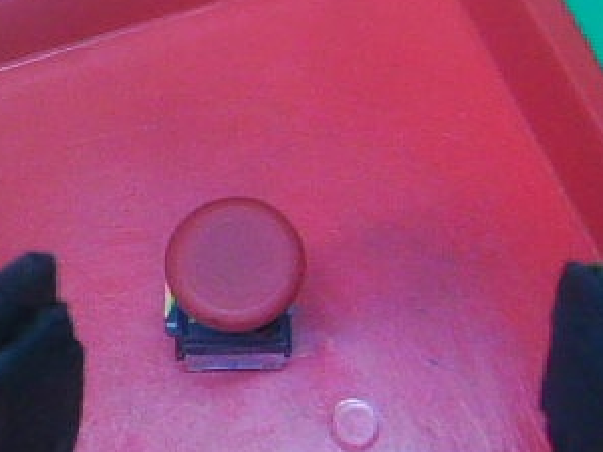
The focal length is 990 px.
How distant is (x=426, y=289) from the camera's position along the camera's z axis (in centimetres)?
35.3

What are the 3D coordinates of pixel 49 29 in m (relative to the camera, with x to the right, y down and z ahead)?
(-0.095, -0.074, 0.369)

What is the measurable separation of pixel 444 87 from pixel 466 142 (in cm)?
2.5

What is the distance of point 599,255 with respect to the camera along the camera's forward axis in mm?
360

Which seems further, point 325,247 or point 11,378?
point 325,247

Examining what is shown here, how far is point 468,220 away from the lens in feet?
1.193

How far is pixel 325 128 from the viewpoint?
0.374 m

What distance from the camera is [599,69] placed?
0.358m

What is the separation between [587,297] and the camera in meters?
0.105

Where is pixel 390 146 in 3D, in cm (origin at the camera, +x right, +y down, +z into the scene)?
(3.4, -3.0, 37.2)

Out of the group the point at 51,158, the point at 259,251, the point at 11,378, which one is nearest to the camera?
the point at 11,378

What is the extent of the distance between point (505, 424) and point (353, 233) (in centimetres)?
8.2

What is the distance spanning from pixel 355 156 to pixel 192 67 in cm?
7.2

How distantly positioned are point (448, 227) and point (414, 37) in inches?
3.19

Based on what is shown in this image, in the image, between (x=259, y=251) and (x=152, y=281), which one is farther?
(x=152, y=281)

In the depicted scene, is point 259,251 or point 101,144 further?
point 101,144

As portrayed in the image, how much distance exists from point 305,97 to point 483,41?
3.01 inches

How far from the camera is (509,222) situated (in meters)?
0.364

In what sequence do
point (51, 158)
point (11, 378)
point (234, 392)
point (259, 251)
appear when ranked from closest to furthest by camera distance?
1. point (11, 378)
2. point (259, 251)
3. point (234, 392)
4. point (51, 158)

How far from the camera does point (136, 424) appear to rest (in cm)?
33.1

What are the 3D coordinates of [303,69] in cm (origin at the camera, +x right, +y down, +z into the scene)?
(0.1, -6.1, 38.2)

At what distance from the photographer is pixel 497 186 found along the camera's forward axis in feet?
1.211

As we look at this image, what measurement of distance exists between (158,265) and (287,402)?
65 mm
